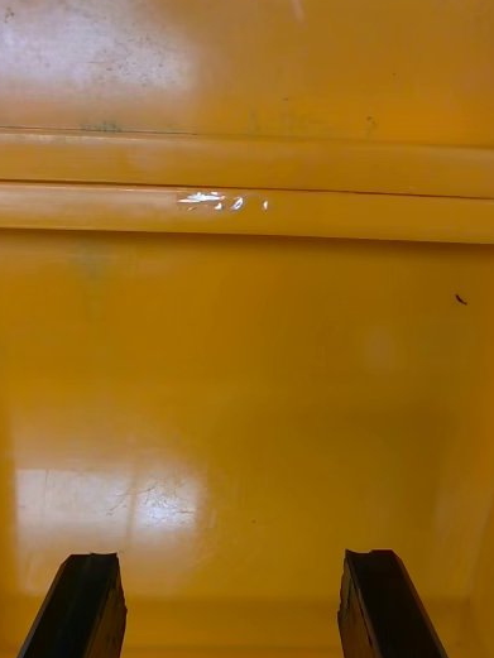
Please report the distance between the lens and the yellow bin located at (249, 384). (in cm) It's 25.9 cm away.
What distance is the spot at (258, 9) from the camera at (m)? It's about 0.207 m away.
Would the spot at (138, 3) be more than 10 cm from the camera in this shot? Yes
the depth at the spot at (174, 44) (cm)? 21.0 cm, roughly.
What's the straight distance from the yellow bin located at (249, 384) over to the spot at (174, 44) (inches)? The distance is about 6.3 in.
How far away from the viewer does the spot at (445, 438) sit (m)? Maybe 0.274 m.
